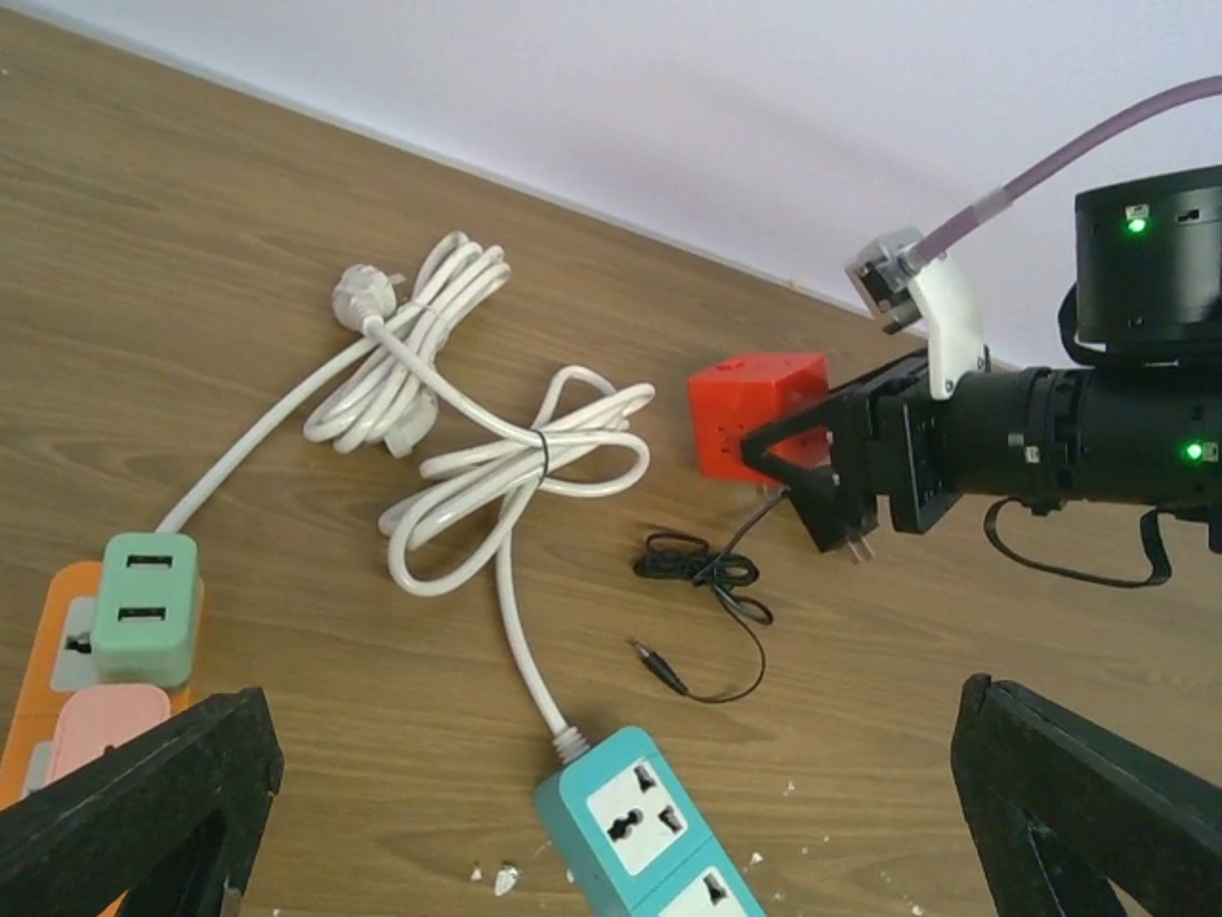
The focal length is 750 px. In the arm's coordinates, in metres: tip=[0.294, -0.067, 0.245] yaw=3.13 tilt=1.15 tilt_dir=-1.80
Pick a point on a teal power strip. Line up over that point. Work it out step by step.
Teal power strip: at (646, 826)
Where the gripper would land: below the image
Offset right in the image ≈ 0.109 m
Offset up in the image ≈ 0.037 m
Image right, in the arm's axes = (cos(yaw), sin(yaw)) = (cos(3.13), sin(3.13)) = (-1.000, 0.012)
Image up, in the arm's axes = (-sin(yaw), cos(yaw)) = (-0.012, -1.000)
Move = offset right × image right + offset up × image up = 0.109 × (-1.000, 0.012) + 0.037 × (-0.012, -1.000) = (-0.109, -0.036) m
New position = tip + move = (0.294, -0.067) + (-0.109, -0.036) = (0.185, -0.103) m
Length of the move = √((-0.109)² + (-0.036)²) = 0.115 m
Lined up before moving (within 0.02 m)? 0.115 ≥ 0.02, so no
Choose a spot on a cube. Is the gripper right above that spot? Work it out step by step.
Cube: at (749, 411)
Where the gripper would land: below the image
Offset right in the image ≈ 0.153 m
Offset up in the image ≈ 0.235 m
Image right, in the arm's axes = (cos(yaw), sin(yaw)) = (cos(3.13), sin(3.13)) = (-1.000, 0.012)
Image up, in the arm's axes = (-sin(yaw), cos(yaw)) = (-0.012, -1.000)
Move = offset right × image right + offset up × image up = 0.153 × (-1.000, 0.012) + 0.235 × (-0.012, -1.000) = (-0.156, -0.233) m
New position = tip + move = (0.294, -0.067) + (-0.156, -0.233) = (0.138, -0.300) m
Length of the move = √((-0.156)² + (-0.233)²) = 0.280 m
Lined up (within 0.02 m)? 0.280 ≥ 0.02, so no
